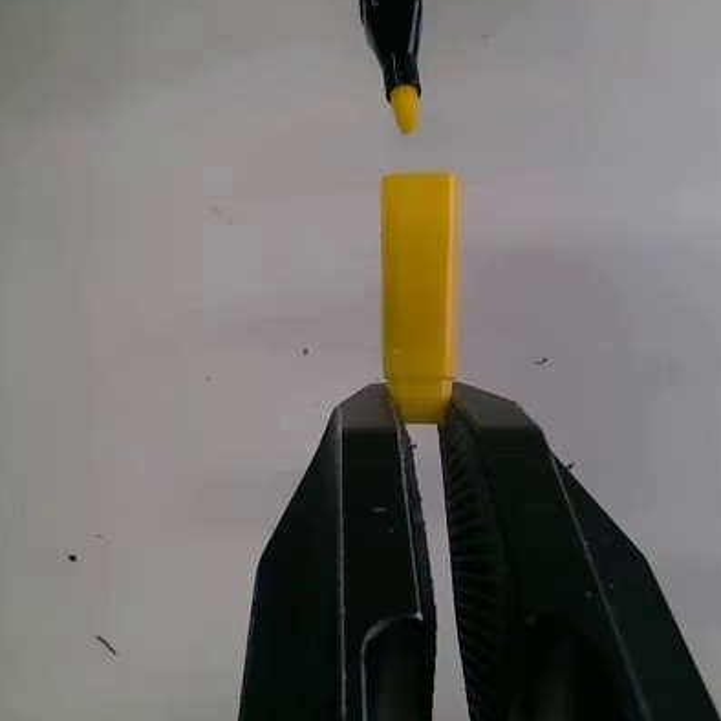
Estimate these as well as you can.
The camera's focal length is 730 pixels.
Q1. What's the span of the yellow cap at [419, 202] along its longest direction? Report lengths in mm.
A1. Approximately 33 mm.

Q2. gripper aperture needed for the yellow cap at [419, 202]? Report lengths in mm.
A2. Approximately 10 mm.

Q3. What distance is the yellow cap at [419, 202] from the camera at? Report lengths in mm.
A3. Approximately 96 mm.

